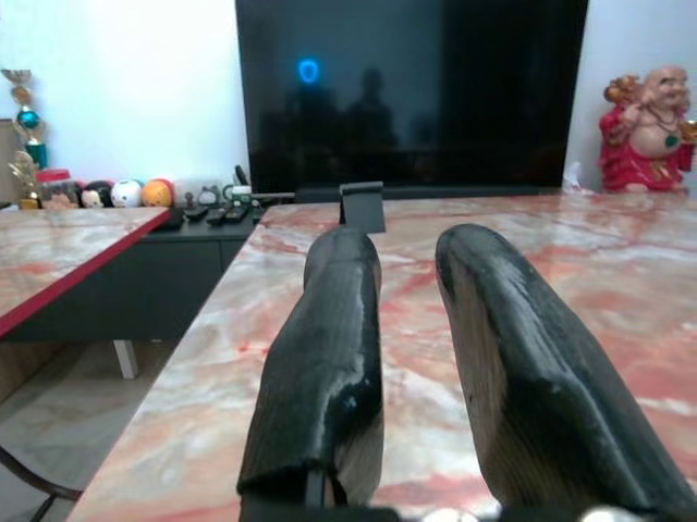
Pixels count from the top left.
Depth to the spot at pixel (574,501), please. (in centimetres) 6.1 cm
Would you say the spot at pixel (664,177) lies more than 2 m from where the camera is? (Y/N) N
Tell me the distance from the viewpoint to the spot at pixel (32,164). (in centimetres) 145.0 cm
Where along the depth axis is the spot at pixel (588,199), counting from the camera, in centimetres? 89.2 cm
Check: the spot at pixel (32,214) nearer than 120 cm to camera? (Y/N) Y
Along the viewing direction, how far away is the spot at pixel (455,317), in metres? 0.093 m
